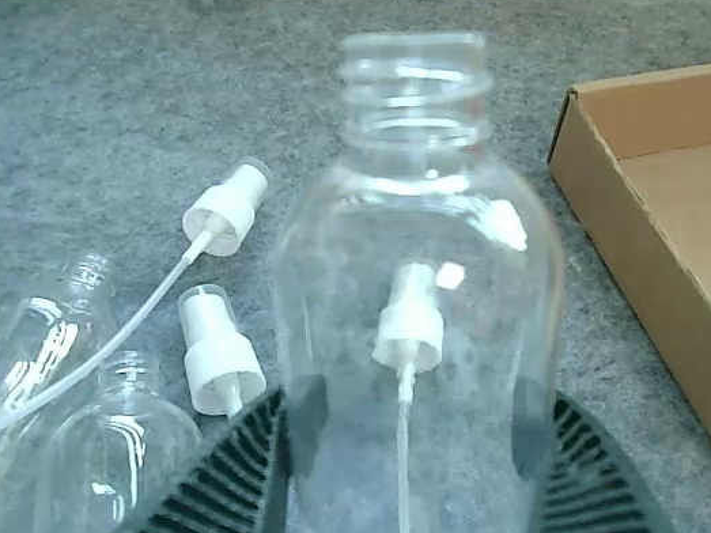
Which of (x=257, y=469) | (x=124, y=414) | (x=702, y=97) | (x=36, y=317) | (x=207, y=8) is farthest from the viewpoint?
(x=207, y=8)

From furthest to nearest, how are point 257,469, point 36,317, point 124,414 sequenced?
point 36,317 → point 124,414 → point 257,469

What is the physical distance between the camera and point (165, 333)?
221 millimetres

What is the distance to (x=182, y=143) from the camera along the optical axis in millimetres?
285

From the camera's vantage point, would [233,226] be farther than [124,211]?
No

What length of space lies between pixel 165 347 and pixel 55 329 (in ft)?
0.132

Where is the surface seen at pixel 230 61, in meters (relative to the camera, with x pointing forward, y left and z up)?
(0.326, 0.065, 0.107)

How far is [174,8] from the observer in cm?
36.0

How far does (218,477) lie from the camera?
0.393 feet

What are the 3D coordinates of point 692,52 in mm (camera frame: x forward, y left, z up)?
(324, -182, 116)

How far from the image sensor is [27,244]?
9.80 inches

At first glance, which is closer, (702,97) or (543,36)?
(702,97)

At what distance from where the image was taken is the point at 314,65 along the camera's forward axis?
0.323m

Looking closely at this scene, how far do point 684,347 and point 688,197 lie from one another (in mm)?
90

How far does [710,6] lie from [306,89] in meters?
0.246

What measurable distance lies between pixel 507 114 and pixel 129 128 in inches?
7.02

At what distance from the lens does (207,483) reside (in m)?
0.119

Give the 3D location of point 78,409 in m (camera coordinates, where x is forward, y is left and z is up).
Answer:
(0.202, 0.089, -0.046)

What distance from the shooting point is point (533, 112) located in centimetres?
29.6

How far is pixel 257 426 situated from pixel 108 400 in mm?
86

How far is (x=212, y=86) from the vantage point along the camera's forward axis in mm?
313

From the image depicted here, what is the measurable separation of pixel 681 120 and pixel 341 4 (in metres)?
0.201

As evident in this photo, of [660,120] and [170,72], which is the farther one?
[170,72]
